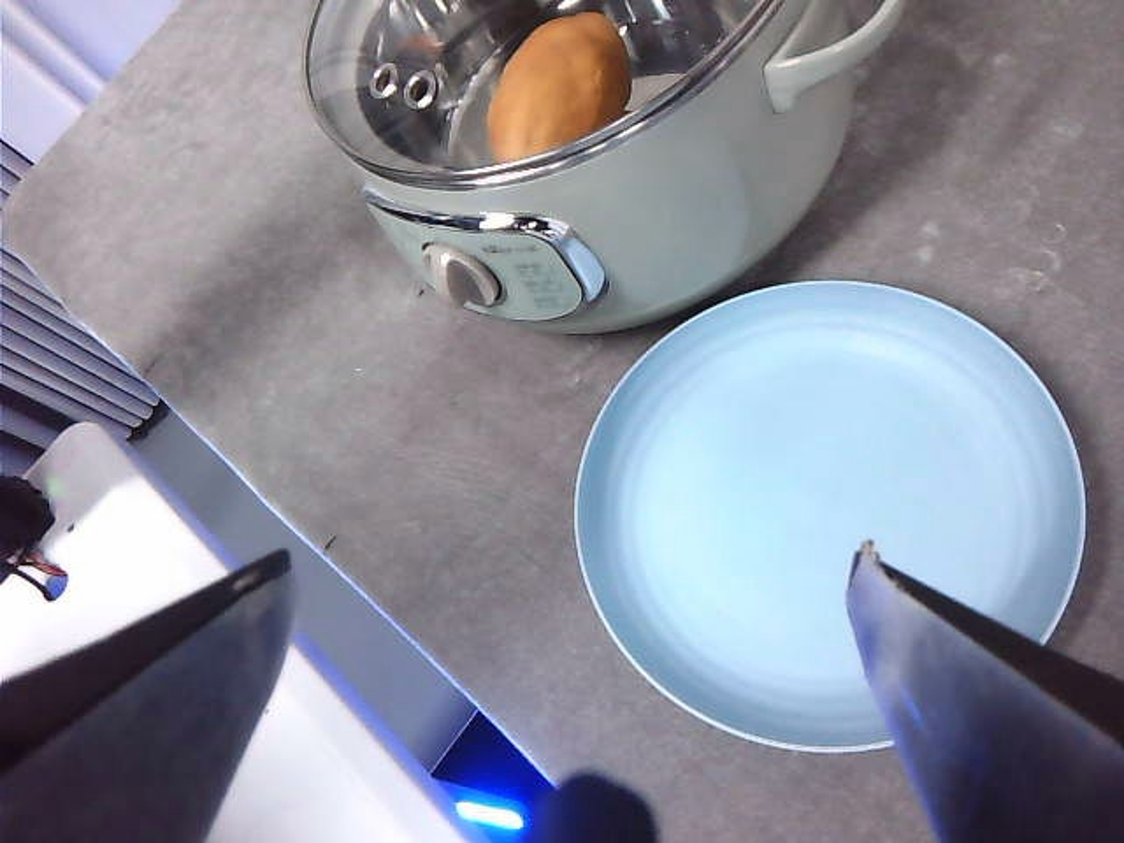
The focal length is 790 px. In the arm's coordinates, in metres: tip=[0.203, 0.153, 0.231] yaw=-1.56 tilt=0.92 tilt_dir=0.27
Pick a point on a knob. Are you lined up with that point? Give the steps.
Knob: pixel (462, 280)
Spot straight below the gripper: (739, 736)
Gap right in the image ≈ -0.097 m
Gap up in the image ≈ 0.185 m
Image right, in the arm's axes = (cos(yaw), sin(yaw)) = (cos(-1.56), sin(-1.56)) = (0.011, -1.000)
Image up, in the arm's axes = (-sin(yaw), cos(yaw)) = (1.000, 0.011)
Move = gap right * image right + gap up * image up = -0.097 * (0.011, -1.000) + 0.185 * (1.000, 0.011) = (0.184, 0.099) m
New position = tip + move = (0.203, 0.153) + (0.184, 0.099) = (0.387, 0.252) m
Distance to move = sqrt(0.184^2 + 0.099^2) = 0.209 m
Lined up (within 0.02 m)? 0.209 >= 0.02, so no
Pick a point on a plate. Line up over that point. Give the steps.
Plate: pixel (817, 417)
Spot straight below the gripper: (739, 736)
Gap right in the image ≈ 0.046 m
Gap up in the image ≈ 0.136 m
Image right, in the arm's axes = (cos(yaw), sin(yaw)) = (cos(-1.56), sin(-1.56)) = (0.011, -1.000)
Image up, in the arm's axes = (-sin(yaw), cos(yaw)) = (1.000, 0.011)
Move = gap right * image right + gap up * image up = 0.046 * (0.011, -1.000) + 0.136 * (1.000, 0.011) = (0.137, -0.045) m
New position = tip + move = (0.203, 0.153) + (0.137, -0.045) = (0.340, 0.108) m
Distance to move = sqrt(0.137^2 + (-0.045)^2) = 0.144 m
Lined up to begin with (within 0.02 m)? 0.144 >= 0.02, so no
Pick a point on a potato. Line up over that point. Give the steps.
Potato: pixel (564, 86)
Spot straight below the gripper: (739, 736)
Gap right in the image ≈ -0.042 m
Gap up in the image ≈ 0.264 m
Image right, in the arm's axes = (cos(yaw), sin(yaw)) = (cos(-1.56), sin(-1.56)) = (0.011, -1.000)
Image up, in the arm's axes = (-sin(yaw), cos(yaw)) = (1.000, 0.011)
Move = gap right * image right + gap up * image up = -0.042 * (0.011, -1.000) + 0.264 * (1.000, 0.011) = (0.264, 0.045) m
New position = tip + move = (0.203, 0.153) + (0.264, 0.045) = (0.467, 0.198) m
Distance to move = sqrt(0.264^2 + 0.045^2) = 0.268 m
Lined up to begin with (within 0.02 m)? 0.268 >= 0.02, so no
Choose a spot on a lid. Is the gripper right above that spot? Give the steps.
Lid: pixel (399, 71)
Spot straight below the gripper: (739, 736)
Gap right in the image ≈ -0.131 m
Gap up in the image ≈ 0.306 m
Image right, in the arm's axes = (cos(yaw), sin(yaw)) = (cos(-1.56), sin(-1.56)) = (0.011, -1.000)
Image up, in the arm's axes = (-sin(yaw), cos(yaw)) = (1.000, 0.011)
Move = gap right * image right + gap up * image up = -0.131 * (0.011, -1.000) + 0.306 * (1.000, 0.011) = (0.305, 0.134) m
New position = tip + move = (0.203, 0.153) + (0.305, 0.134) = (0.508, 0.287) m
Distance to move = sqrt(0.305^2 + 0.134^2) = 0.333 m
Lined up (within 0.02 m)? 0.333 >= 0.02, so no
